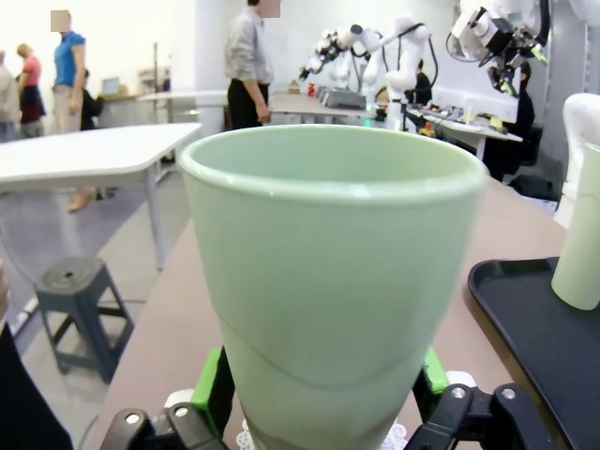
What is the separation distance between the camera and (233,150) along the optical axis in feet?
0.346

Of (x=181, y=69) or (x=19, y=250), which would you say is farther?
(x=181, y=69)

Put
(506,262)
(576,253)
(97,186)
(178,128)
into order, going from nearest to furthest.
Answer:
(576,253)
(506,262)
(97,186)
(178,128)

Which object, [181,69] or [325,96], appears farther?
[181,69]

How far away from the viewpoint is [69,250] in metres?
1.999

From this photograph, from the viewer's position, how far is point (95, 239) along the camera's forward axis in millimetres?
2150

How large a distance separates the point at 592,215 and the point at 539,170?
149.31 inches

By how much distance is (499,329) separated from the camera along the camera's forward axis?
0.232 meters

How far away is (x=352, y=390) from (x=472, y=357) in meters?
0.195

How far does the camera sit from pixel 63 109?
2.188 meters

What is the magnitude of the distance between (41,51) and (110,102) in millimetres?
2069

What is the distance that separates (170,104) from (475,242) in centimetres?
334.5

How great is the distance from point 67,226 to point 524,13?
9.888ft

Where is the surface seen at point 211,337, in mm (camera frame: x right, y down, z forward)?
(-65, 80, 240)

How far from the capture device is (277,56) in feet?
14.373

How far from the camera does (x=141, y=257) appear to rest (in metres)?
1.970

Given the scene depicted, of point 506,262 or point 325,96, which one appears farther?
point 325,96

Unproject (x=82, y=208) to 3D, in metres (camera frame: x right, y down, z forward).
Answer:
(-1.948, -0.196, 2.635)

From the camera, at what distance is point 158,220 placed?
1023 millimetres

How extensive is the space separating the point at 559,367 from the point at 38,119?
4.813 meters

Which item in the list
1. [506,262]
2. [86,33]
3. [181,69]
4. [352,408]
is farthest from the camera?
[86,33]

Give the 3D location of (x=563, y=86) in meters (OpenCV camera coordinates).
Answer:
(2.713, -1.471, 2.497)

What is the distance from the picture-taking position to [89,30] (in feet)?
11.665
